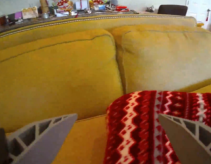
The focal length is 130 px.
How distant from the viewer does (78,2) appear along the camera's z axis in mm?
1737

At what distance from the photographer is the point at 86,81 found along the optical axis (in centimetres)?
45.8

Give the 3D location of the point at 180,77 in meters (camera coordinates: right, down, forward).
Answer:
(0.343, -0.020, 0.544)

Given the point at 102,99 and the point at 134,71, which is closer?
the point at 102,99

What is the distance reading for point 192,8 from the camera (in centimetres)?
222.1

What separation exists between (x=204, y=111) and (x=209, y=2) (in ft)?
11.37

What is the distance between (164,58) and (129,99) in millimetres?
361

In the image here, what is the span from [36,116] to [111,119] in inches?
11.72

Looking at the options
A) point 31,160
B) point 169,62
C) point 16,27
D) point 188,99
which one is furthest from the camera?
point 16,27

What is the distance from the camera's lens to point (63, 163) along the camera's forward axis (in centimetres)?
29.3

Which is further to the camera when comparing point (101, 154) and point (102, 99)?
point (102, 99)

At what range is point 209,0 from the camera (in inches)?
86.86

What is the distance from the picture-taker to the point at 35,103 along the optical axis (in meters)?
0.42

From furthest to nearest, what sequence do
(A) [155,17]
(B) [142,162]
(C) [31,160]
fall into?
(A) [155,17] → (B) [142,162] → (C) [31,160]

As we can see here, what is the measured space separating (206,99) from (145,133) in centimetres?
15.0

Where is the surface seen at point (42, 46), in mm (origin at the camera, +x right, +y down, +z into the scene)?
(-222, -126, 442)

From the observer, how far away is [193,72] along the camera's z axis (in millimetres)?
557

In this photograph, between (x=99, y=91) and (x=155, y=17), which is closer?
(x=99, y=91)

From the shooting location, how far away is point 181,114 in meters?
0.22

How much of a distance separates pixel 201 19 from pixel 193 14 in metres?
0.31

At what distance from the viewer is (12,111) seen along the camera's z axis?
409mm

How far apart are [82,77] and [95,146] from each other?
23.0 cm

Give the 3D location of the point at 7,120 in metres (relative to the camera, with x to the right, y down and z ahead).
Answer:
(-0.341, 0.134, 0.409)
